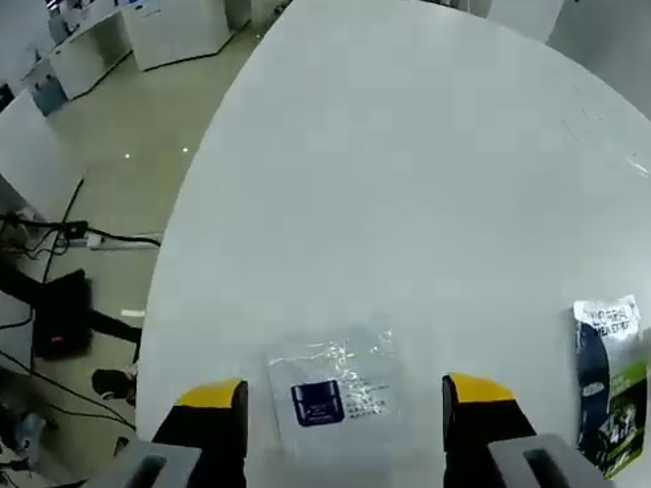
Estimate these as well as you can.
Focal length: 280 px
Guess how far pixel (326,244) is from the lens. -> I'd say 15.4 cm.
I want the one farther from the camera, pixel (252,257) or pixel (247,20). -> Farther: pixel (247,20)
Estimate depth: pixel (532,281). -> About 14.3 cm from the camera.
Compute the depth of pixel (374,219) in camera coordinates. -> About 16.2 cm from the camera.
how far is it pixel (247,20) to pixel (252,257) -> 314.5 cm
